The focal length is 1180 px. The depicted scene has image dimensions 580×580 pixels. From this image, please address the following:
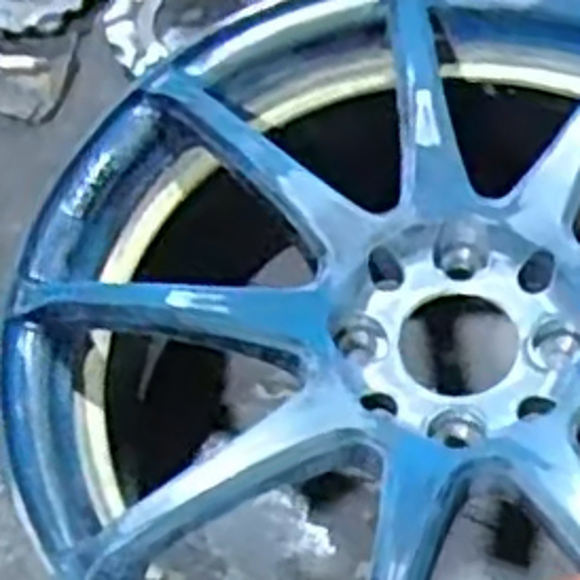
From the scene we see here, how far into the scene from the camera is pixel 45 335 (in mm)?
573

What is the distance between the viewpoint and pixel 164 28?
88.5cm

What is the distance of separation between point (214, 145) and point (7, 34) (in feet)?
1.16

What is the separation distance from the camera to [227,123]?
60.7cm

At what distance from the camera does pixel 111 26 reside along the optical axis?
0.89 meters

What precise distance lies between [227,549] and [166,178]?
0.22m

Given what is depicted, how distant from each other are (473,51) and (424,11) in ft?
0.13

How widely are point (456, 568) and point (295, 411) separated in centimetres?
20.9

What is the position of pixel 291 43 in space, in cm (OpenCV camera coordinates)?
(0.1, -13.2, 64.6)

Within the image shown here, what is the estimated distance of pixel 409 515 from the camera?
50.7cm

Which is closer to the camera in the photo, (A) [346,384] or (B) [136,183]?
(A) [346,384]

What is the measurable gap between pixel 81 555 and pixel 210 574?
20.4cm

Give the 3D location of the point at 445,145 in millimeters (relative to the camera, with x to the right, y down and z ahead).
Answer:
(78, -73, 597)

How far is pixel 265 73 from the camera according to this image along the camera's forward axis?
0.65m

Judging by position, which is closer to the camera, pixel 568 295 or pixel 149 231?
pixel 568 295

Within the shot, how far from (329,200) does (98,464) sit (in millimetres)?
170

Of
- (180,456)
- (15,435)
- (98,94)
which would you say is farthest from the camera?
(98,94)

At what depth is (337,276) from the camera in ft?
1.91

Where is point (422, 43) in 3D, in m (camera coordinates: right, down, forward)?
(0.071, -0.131, 0.637)

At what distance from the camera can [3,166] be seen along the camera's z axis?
856 millimetres

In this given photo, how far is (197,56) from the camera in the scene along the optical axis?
24.94 inches

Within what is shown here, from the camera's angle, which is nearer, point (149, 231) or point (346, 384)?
point (346, 384)

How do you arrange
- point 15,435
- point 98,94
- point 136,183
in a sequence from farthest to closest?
point 98,94
point 136,183
point 15,435
